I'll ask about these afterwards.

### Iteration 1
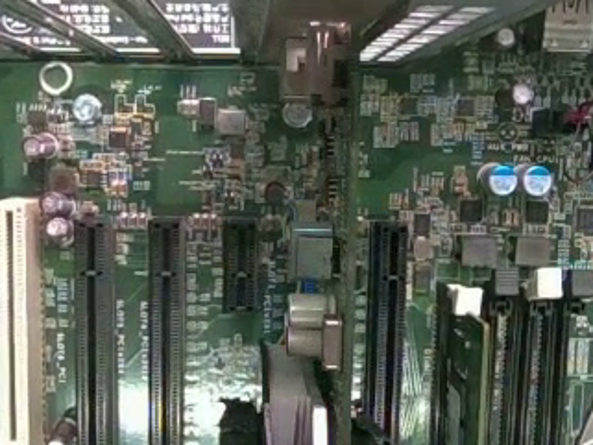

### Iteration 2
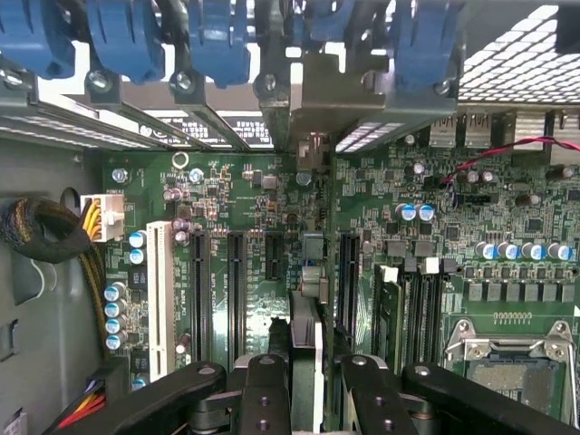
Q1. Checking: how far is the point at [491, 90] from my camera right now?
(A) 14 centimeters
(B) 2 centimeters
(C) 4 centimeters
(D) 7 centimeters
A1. (A)

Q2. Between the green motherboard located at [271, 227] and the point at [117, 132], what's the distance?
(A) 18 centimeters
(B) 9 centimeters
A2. (B)

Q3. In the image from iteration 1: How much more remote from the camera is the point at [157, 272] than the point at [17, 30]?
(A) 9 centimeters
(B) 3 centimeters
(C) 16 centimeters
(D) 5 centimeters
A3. (D)

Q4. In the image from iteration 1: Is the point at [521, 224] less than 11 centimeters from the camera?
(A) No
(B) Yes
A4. (A)

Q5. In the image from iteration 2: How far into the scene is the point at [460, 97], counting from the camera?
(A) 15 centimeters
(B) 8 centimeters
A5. (A)

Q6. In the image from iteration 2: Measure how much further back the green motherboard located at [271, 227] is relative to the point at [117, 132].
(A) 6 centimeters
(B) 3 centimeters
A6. (A)

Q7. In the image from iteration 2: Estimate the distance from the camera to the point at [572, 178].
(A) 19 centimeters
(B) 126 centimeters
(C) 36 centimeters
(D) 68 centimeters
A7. (A)

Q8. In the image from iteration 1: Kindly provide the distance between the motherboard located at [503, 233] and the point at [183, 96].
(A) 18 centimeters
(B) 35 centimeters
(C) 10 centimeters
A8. (C)

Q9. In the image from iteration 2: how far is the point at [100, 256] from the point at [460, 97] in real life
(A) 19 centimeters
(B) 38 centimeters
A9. (A)

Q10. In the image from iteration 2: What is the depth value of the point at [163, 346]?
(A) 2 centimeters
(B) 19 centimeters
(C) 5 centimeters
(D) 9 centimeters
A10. (B)

